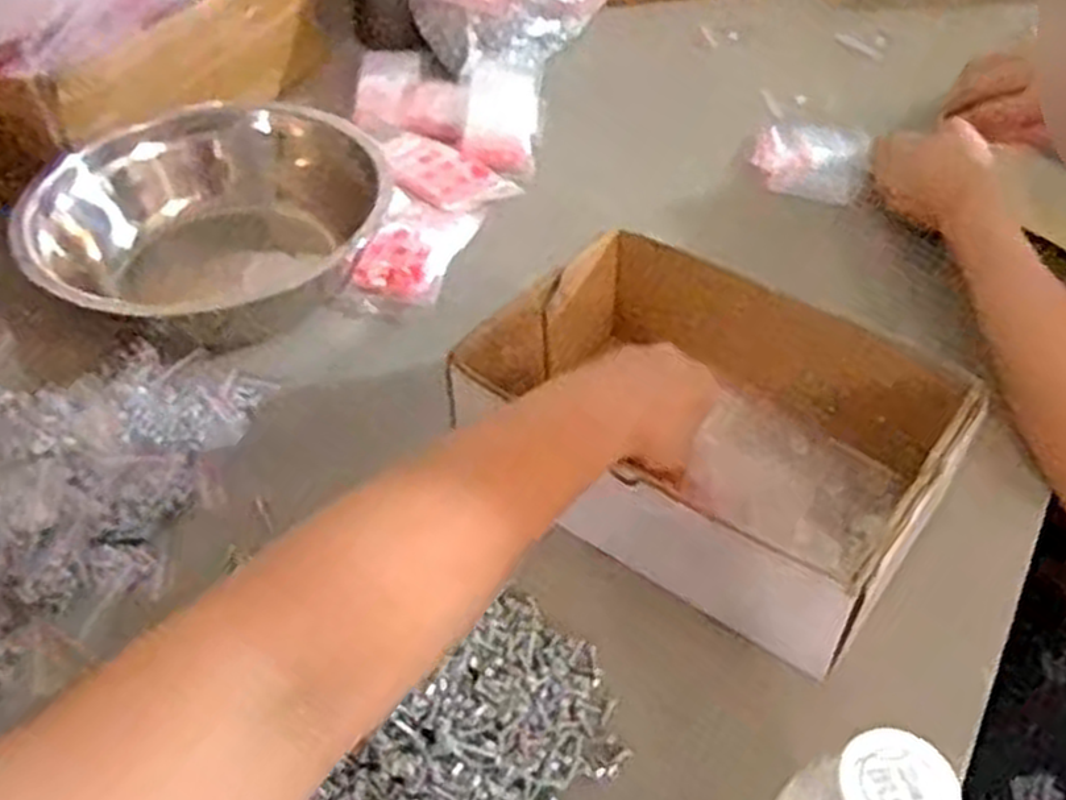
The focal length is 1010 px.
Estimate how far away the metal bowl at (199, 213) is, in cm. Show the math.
Endpoints: (26, 279), (386, 167)
Real span ≈ 27.5 cm
Span in the image = √((386 - 26)² + (279 - 167)²) = 377 px
Distance = focal length · real span / span in the image = 1010 · 27.5 / 377 = 73.7 cm
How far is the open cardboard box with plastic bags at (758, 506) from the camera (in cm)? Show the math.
Endpoints: (481, 320), (898, 571)
Real span ≈ 28.9 cm
Span in the image = √((898 - 481)² + (571 - 320)²) = 487 px
Distance = focal length · real span / span in the image = 1010 · 28.9 / 487 = 59.9 cm
